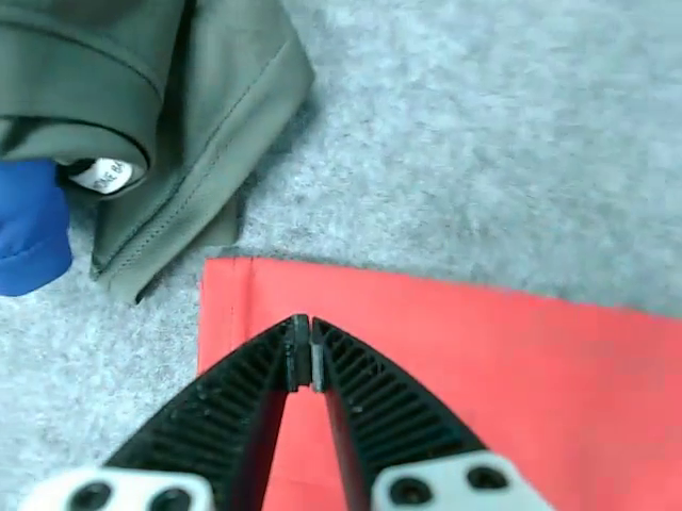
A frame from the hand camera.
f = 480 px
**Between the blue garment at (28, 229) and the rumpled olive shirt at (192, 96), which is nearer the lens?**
The blue garment.

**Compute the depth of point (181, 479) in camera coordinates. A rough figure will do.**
Around 7 centimeters.

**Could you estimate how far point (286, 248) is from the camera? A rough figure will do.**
The camera is 19 centimeters from point (286, 248).

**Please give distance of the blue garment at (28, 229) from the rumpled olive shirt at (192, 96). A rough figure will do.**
It's about 6 centimeters.

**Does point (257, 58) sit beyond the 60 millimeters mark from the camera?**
yep

